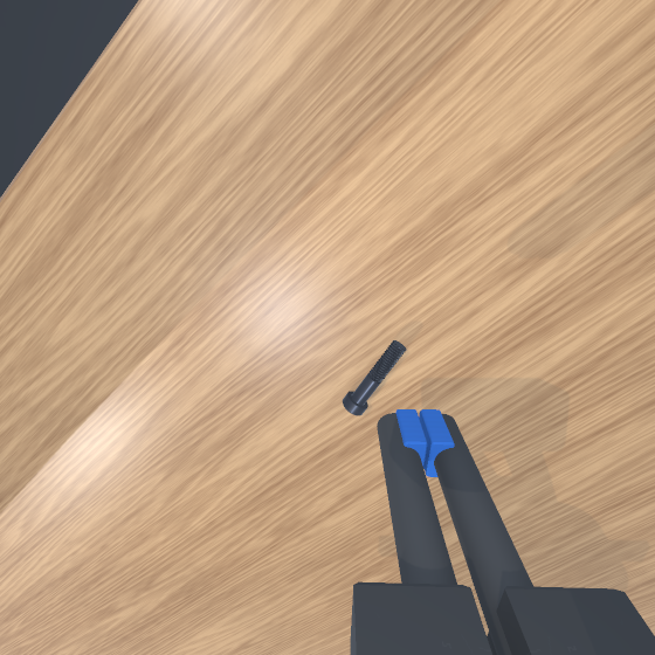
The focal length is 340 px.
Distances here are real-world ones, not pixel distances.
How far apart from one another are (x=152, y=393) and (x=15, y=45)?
1005mm

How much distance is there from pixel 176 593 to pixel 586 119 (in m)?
0.362

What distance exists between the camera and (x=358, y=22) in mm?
119

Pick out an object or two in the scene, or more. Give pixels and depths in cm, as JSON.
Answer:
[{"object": "bolt", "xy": [373, 379], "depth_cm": 16.3}]

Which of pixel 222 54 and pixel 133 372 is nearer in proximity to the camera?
pixel 222 54

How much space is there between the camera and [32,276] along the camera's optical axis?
155 millimetres

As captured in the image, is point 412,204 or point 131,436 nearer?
point 412,204

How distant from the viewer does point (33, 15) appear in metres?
0.698

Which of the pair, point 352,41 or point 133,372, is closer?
point 352,41

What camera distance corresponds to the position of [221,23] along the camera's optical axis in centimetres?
11.9

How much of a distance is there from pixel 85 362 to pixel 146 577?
0.172m

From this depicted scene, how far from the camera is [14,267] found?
154mm

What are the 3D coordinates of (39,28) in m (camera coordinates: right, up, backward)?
(-0.600, 0.622, -0.706)

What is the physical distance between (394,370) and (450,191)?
0.282 ft

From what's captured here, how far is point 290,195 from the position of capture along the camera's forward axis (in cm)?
14.1

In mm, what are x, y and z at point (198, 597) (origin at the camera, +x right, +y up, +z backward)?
(-94, -197, -247)

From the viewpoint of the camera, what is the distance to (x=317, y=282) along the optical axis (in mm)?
155

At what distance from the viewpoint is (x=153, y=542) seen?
22.5 centimetres
